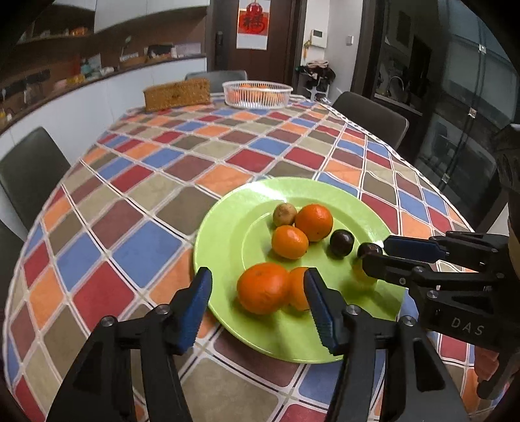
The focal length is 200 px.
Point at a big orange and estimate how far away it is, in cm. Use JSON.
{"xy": [262, 288], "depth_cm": 12.9}
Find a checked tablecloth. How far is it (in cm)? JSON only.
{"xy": [146, 181], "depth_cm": 27.8}
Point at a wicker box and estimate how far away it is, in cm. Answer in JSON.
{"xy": [177, 95], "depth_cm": 58.3}
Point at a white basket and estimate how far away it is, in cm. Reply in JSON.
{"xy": [256, 94], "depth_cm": 56.3}
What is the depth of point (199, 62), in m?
1.230
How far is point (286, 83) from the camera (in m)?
1.884
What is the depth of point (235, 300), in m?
0.148
